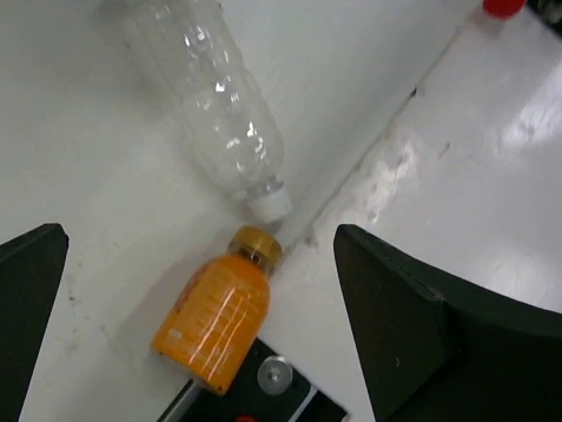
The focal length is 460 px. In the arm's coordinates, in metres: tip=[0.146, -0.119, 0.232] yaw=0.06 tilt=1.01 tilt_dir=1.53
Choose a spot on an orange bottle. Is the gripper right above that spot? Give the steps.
Orange bottle: at (206, 334)
Going straight down, the gripper lands at: (176, 235)
Gap right in the image ≈ 0.017 m
Gap up in the image ≈ -0.065 m
Image right, in the arm's axes = (cos(yaw), sin(yaw)) = (cos(0.06), sin(0.06)) = (0.998, 0.060)
Image up, in the arm's axes = (-sin(yaw), cos(yaw)) = (-0.060, 0.998)
Move = gap right * image right + gap up * image up = 0.017 * (0.998, 0.060) + (-0.065) * (-0.060, 0.998) = (0.021, -0.064) m
New position = tip + move = (0.146, -0.119) + (0.021, -0.064) = (0.167, -0.183) m
Distance to move = sqrt(0.021^2 + (-0.064)^2) = 0.067 m
Lined up (within 0.02 m)? 0.067 >= 0.02, so no
